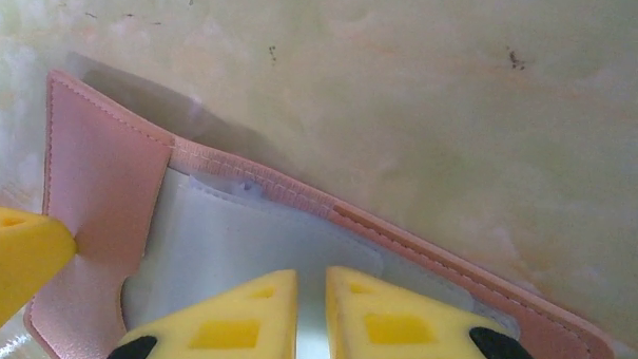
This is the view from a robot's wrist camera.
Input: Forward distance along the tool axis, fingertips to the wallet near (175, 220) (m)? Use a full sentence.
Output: The wallet near (175, 220) lies ahead of the gripper tips, along the gripper axis, by 0.025 metres.
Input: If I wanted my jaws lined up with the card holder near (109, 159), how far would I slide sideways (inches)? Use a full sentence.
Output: Centering the tool tip on the card holder near (109, 159) calls for a sideways translation of 2.4 inches to the left.
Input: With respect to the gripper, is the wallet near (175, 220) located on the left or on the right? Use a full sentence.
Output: To reach the wallet near (175, 220), the hand has to go left.
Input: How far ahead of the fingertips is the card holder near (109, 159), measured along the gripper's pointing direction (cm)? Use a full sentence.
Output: Along the gripper's pointing direction, the card holder near (109, 159) lies ahead of the fingertips by 3.7 centimetres.
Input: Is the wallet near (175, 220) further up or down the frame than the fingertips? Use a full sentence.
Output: In the frame, the wallet near (175, 220) appears further up.
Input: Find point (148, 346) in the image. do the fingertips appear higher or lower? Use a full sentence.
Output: In the image, the fingertips appear higher than point (148, 346).
